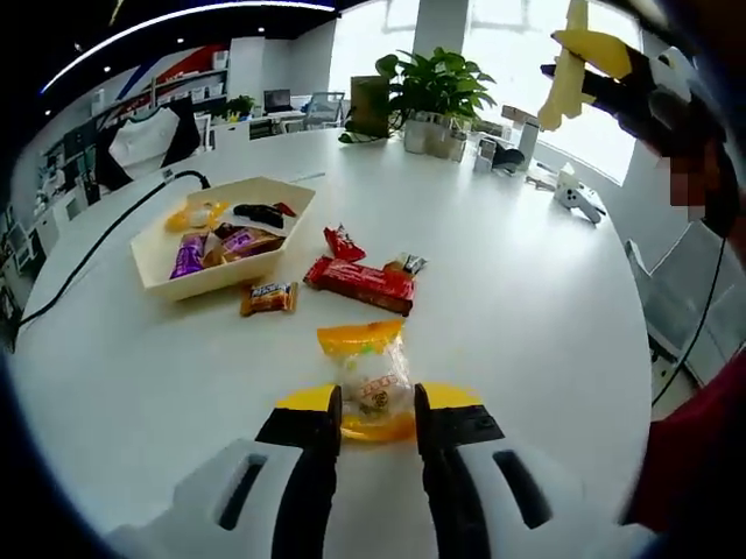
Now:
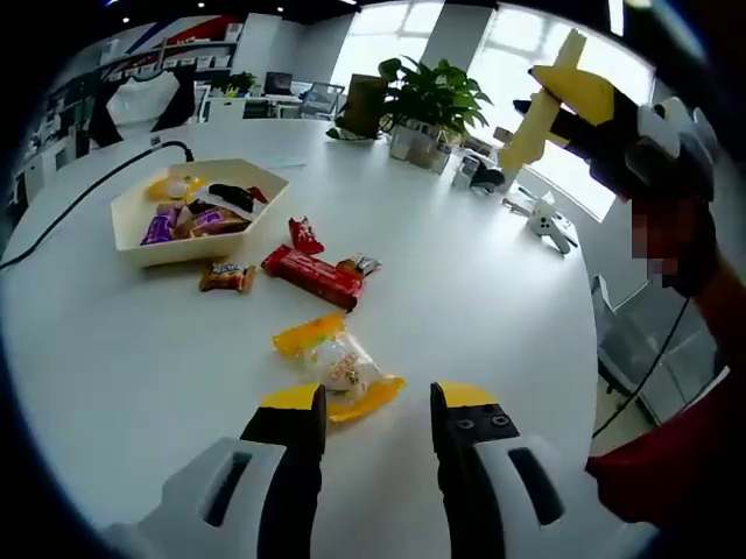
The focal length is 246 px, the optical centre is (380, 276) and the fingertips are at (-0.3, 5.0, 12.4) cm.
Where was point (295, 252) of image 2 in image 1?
[337, 261]
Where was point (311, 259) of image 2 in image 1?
[356, 266]
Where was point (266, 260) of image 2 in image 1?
[308, 274]
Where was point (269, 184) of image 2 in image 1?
[295, 197]
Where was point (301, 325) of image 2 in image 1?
[358, 338]
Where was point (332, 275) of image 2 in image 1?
[381, 279]
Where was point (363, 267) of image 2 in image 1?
[410, 266]
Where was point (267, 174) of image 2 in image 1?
[291, 187]
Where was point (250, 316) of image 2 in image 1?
[298, 334]
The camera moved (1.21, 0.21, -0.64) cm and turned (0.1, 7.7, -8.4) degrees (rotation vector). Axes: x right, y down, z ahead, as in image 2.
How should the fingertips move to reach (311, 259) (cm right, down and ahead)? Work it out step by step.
In image 1: (356, 266)
Lens distortion: too large to triangulate
Estimated depth ≈ 19.5 cm
Right of the camera = (x - centre x) · depth / focal length = (311 - 380) · 19.5 / 246 = -5.5 cm
Down from the camera = (y - centre y) · depth / focal length = (259 - 276) · 19.5 / 246 = -1.3 cm
From the fingertips = (right, down, depth) - fingertips = (-5.5, -1.3, 19.5) - (-0.3, 5.0, 12.4) = (-5.2, -6.3, 7.1) cm
Between the fingers? no
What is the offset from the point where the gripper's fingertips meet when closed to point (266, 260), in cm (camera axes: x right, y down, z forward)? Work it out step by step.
In image 1: (308, 274)
Lens distortion: small
With the camera's turn undone = (308, 274) rotated by (-0.1, -7.7, 8.4) degrees = (272, 261)
Shift in x = 272 - 266 = 6 px, too small to triangulate
Estimated depth ≈ 18.3 cm
Right of the camera ≈ -9.2 cm
Down from the camera ≈ -1.3 cm
From the fingertips = (right, down, depth) - fingertips = (-9.2, -1.3, 18.3) - (-0.3, 5.0, 12.4) = (-8.9, -6.3, 5.9) cm
Between the fingers? no
